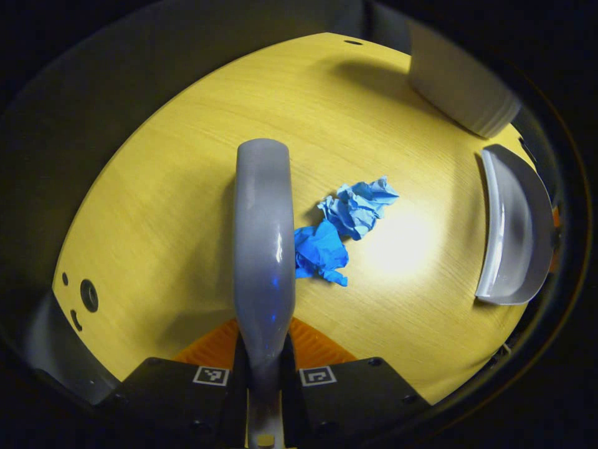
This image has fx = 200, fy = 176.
[request] How far back from the lens is the spot at pixel x=190, y=128?
[A] 11.8 cm
[B] 18.7 cm
[reply] [B] 18.7 cm
[request] What's the difference between how far the spot at pixel x=163, y=180 is and how far the spot at pixel x=297, y=327 is from the camera?
[A] 2.4 cm
[B] 5.4 cm
[C] 8.1 cm
[D] 3.6 cm
[reply] [B] 5.4 cm
[request] What distance separates the spot at pixel x=175, y=241 from the camera?
[A] 61.4 cm
[B] 31.2 cm
[C] 120.6 cm
[D] 15.9 cm
[reply] [D] 15.9 cm
[request] How far is the spot at pixel x=181, y=310 from me, looking through this camera?
[A] 14.5 cm
[B] 27.0 cm
[reply] [A] 14.5 cm
